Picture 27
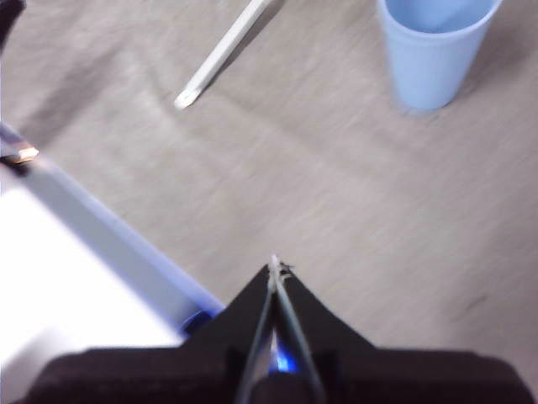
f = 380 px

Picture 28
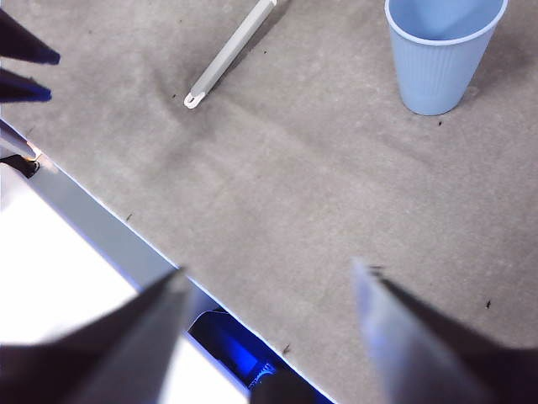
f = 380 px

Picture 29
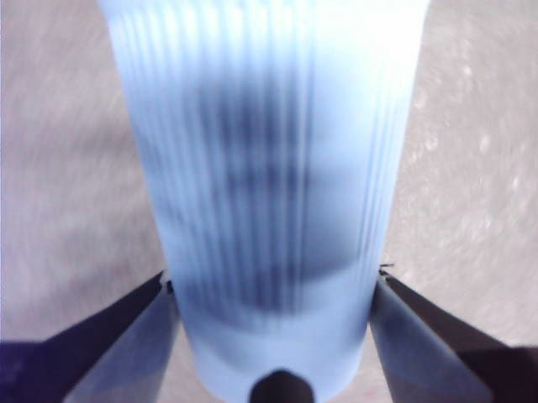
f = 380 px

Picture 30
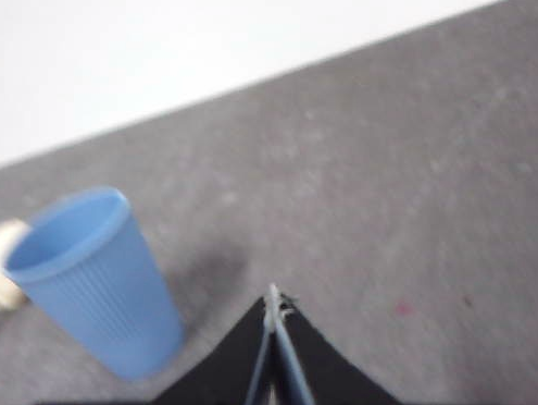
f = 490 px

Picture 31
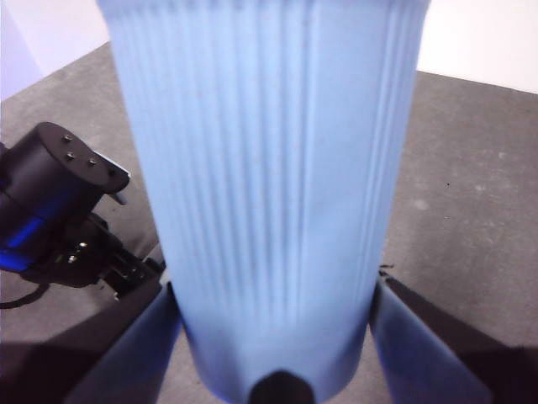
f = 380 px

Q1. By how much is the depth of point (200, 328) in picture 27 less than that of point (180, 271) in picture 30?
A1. 33.0 centimeters

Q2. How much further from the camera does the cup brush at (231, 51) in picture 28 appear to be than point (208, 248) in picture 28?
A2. Around 8.2 centimeters

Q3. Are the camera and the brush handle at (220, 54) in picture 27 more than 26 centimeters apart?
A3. Yes

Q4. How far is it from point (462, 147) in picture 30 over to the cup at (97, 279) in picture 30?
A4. Around 30.4 centimeters

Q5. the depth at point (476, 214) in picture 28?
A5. Around 31.8 centimeters

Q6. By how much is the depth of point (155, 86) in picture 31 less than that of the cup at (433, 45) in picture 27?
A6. 20.1 centimeters

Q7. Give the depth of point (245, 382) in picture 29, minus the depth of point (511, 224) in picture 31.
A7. -36.3 centimeters

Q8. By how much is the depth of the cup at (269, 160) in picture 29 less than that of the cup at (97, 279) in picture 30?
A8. 21.3 centimeters

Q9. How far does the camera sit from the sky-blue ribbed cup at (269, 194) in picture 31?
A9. Around 7.3 centimeters

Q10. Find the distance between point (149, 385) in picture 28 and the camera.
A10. Around 9.7 centimeters

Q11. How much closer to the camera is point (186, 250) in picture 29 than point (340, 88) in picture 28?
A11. 31.6 centimeters

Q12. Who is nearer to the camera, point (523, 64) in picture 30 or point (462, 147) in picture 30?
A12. Point (462, 147) in picture 30

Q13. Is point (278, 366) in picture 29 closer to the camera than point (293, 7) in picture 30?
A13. Yes

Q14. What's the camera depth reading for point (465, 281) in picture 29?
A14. Around 37.6 centimeters

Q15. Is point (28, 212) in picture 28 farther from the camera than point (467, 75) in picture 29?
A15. Yes

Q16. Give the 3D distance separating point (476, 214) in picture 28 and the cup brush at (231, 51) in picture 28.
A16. Around 32.0 centimeters

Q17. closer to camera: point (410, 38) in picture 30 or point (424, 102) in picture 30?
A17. Point (424, 102) in picture 30

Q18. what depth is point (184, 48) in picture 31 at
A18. Around 6.1 centimeters

